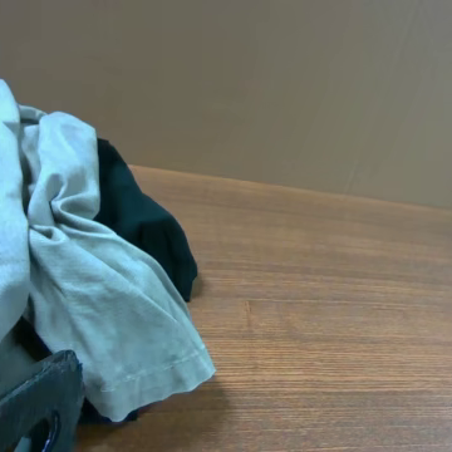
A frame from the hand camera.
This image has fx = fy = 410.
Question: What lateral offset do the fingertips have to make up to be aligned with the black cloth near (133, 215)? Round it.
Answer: 12 cm left.

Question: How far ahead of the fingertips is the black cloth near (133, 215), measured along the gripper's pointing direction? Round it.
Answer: ~23 cm.

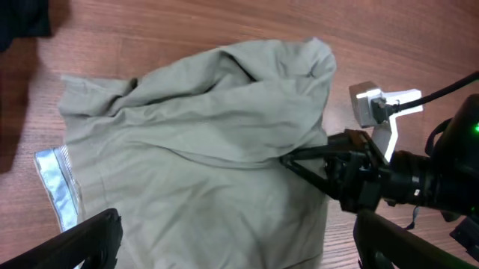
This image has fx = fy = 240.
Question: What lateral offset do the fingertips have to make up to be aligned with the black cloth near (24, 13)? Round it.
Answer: 17 cm left.

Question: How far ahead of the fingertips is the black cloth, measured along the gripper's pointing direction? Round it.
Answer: ~15 cm.

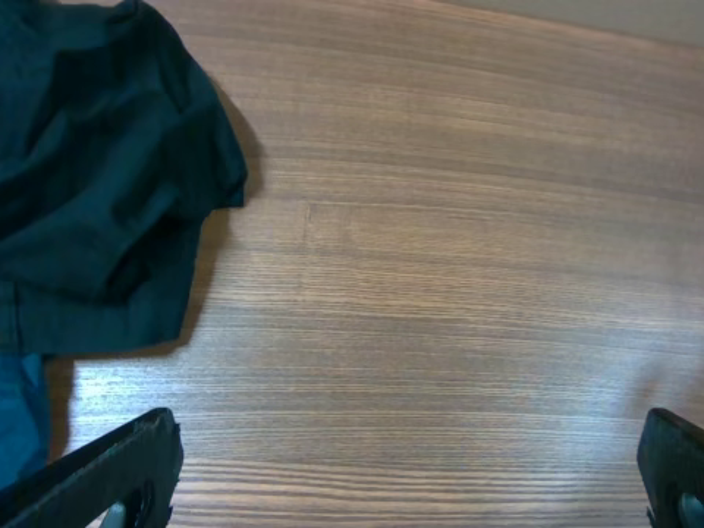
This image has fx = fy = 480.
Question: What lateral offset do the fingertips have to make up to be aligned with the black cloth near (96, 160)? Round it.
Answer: 23 cm left.

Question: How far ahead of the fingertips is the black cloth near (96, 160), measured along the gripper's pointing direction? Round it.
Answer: ~27 cm.

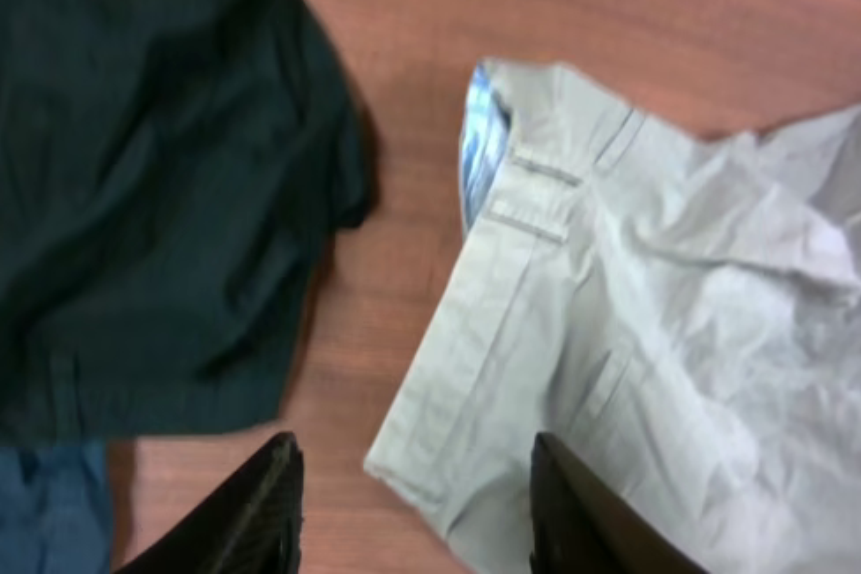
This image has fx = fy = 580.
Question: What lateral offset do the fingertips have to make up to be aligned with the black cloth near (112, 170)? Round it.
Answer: 14 cm left.

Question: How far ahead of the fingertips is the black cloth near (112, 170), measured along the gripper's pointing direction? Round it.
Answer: ~18 cm.

